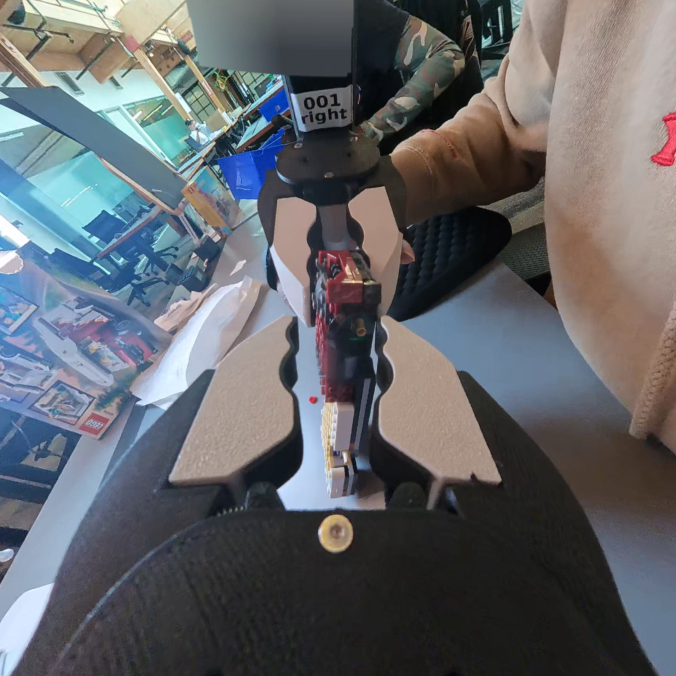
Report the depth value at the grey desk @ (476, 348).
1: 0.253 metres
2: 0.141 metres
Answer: 1
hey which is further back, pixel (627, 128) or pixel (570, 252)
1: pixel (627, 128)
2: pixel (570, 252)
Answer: 2
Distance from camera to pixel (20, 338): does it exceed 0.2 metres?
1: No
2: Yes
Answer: 2
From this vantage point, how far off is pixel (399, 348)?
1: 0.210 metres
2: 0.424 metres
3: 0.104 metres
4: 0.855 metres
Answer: 3
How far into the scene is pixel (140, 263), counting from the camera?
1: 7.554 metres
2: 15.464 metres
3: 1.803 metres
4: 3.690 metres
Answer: 4
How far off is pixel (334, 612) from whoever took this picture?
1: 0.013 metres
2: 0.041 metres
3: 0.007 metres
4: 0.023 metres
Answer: 2
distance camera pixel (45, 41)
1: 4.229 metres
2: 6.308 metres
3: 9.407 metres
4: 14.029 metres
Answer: 1
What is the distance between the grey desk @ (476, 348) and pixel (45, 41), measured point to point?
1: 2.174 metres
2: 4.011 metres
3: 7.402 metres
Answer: 3
